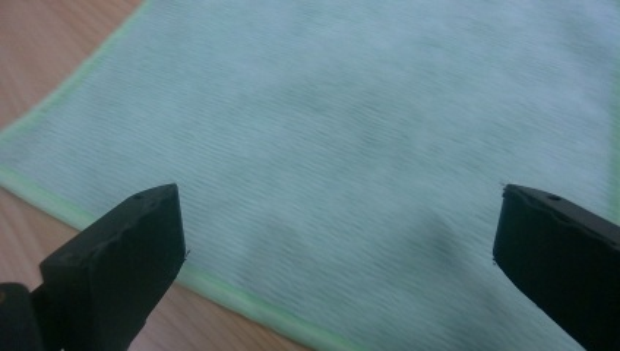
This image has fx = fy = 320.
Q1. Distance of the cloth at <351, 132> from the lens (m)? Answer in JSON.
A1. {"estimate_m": 0.142}

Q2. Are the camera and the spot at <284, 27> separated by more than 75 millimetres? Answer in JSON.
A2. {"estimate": true}

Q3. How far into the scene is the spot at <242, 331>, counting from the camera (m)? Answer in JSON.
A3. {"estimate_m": 0.109}

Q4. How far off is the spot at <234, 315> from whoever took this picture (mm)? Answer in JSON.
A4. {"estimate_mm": 112}

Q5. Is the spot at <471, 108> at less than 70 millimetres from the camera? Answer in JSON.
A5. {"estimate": false}

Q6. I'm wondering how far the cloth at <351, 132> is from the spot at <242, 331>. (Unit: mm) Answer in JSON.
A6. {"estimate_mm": 90}

